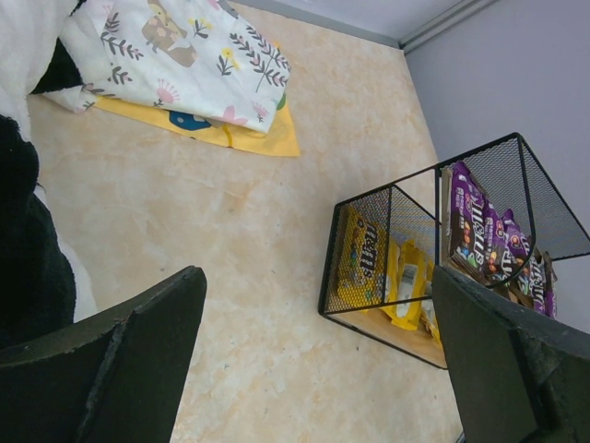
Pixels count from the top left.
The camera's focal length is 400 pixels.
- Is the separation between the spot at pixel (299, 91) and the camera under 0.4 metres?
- no
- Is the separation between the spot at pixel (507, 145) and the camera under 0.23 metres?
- no
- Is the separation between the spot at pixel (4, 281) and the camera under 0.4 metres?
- yes
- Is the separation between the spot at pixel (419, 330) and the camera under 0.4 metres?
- no
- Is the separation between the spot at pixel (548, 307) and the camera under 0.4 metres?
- no
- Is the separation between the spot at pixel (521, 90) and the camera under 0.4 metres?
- no
